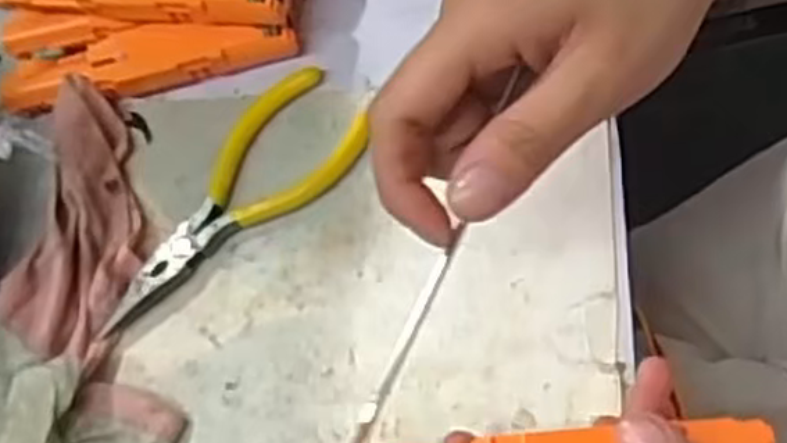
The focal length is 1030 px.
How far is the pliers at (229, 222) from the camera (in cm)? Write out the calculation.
Edge pixels: (102, 329), (369, 134)
Real span parallel to the image plane: about 12.9 cm
Span in the image = sqrt((369 - 102)^2 + (329 - 134)^2) = 331 px
Depth = focal length * real span / span in the image = 1030 * 12.9 / 331 = 40.1 cm
